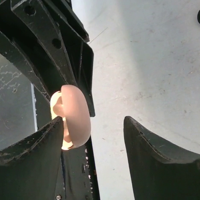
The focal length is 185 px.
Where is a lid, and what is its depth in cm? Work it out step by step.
Pixel: (77, 114)
Edge pixels: (62, 85), (78, 146)
Size in pixels = √((78 − 62)² + (146 − 85)²) = 63 px
Real size ≈ 5.5 cm
Distance = focal length × real size / size in pixels = 185 × 5.5 / 63 = 16.2 cm
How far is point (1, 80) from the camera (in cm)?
50.5
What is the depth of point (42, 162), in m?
0.090
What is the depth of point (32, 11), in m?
0.138
